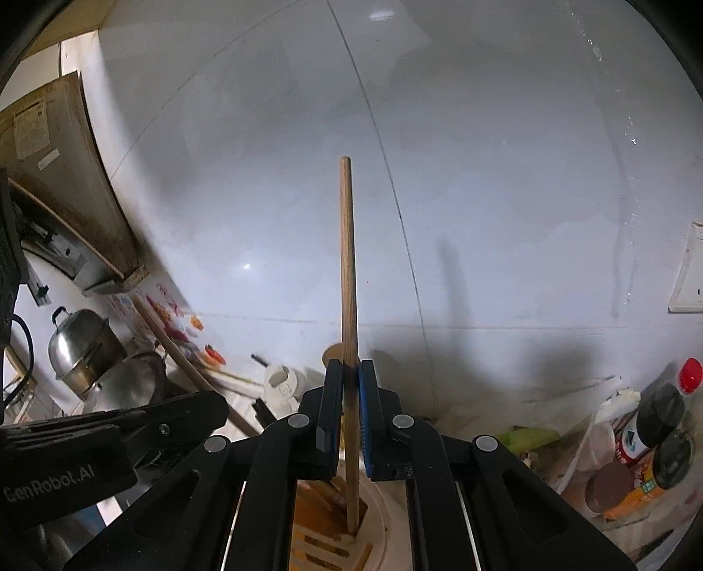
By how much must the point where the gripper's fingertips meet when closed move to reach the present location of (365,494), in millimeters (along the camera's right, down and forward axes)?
(5, 115, 40)

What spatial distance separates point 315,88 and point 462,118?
0.352 feet

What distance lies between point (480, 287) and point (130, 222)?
0.550 m

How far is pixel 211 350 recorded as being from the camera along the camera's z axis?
1.691 feet

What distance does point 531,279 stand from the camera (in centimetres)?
18.7

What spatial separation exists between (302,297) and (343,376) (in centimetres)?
19.7

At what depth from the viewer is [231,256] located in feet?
0.987

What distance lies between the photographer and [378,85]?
0.464 feet

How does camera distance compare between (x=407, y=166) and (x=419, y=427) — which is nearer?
(x=419, y=427)

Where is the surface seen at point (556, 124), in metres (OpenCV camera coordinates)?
(0.129, -0.113, 0.112)

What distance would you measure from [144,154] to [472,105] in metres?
0.387

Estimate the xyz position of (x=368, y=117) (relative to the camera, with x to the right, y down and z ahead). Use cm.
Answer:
(0.8, -12.6, 15.9)

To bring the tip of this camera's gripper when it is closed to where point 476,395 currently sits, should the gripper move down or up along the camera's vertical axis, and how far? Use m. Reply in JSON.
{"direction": "down", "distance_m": 0.084}

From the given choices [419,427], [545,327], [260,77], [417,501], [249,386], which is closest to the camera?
[417,501]

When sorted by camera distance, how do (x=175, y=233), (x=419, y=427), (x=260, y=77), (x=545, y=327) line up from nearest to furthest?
(x=419, y=427) → (x=260, y=77) → (x=545, y=327) → (x=175, y=233)

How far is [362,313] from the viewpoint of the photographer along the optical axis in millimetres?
279

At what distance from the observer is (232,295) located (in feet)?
1.152

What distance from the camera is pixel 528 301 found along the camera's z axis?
7.83 inches

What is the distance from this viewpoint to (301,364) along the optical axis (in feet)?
1.284

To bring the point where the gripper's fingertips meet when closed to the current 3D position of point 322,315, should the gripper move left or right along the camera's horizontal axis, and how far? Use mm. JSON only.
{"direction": "left", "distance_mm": 41}

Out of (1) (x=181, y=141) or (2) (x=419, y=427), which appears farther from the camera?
(1) (x=181, y=141)

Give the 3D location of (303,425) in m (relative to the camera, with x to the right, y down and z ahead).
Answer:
(-0.016, 0.038, 0.072)

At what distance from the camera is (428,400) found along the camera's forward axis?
0.332 metres

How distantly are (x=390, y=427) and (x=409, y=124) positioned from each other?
177 millimetres

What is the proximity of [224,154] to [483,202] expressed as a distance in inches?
9.26

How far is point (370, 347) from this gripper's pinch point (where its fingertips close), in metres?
0.180

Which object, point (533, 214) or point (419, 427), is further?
point (533, 214)
